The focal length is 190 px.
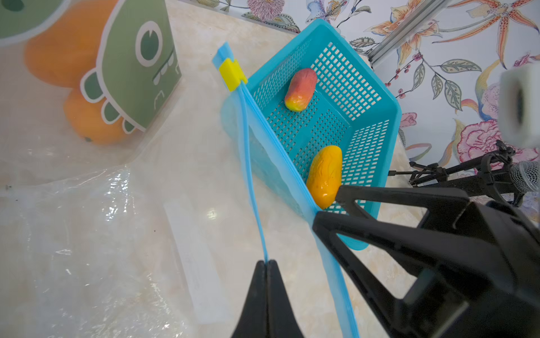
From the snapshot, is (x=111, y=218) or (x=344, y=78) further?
(x=344, y=78)

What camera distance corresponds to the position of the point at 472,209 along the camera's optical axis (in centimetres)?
11.2

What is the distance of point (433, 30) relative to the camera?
0.567 m

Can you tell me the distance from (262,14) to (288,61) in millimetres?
245

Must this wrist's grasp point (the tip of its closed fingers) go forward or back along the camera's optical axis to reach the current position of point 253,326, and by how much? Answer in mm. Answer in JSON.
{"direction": "back", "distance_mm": 36}

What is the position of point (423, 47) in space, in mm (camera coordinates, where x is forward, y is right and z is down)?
(590, 489, -343)

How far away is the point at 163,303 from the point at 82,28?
26.7 cm

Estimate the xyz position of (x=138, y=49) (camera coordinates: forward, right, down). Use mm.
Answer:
(192, -131, -110)

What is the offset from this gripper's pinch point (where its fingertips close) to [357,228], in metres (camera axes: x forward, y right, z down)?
(0.004, 0.047, -0.019)

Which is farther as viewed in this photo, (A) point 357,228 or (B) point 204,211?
(B) point 204,211

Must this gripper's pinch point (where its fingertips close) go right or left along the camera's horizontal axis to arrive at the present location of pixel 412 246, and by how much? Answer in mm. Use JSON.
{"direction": "right", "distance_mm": 65}

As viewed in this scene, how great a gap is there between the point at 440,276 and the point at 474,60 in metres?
0.702

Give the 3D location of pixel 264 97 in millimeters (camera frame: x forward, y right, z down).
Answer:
(323, -6, -107)

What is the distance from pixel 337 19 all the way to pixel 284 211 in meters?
0.541

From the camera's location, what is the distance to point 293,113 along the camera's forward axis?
410mm

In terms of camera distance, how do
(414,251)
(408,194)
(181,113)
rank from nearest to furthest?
(414,251)
(408,194)
(181,113)

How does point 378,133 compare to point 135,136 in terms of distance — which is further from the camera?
point 378,133

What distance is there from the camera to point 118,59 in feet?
0.578

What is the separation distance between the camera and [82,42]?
0.485 feet

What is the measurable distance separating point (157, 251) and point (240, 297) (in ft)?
0.416

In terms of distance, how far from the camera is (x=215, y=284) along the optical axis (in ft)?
0.844

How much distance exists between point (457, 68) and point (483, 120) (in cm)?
15.2

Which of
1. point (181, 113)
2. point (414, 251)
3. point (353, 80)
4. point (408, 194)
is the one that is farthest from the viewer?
point (353, 80)

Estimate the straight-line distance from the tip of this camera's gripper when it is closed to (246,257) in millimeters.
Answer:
209

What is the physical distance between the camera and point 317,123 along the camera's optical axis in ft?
1.439

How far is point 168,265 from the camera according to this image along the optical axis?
24.1cm

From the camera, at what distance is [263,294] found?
0.072 m
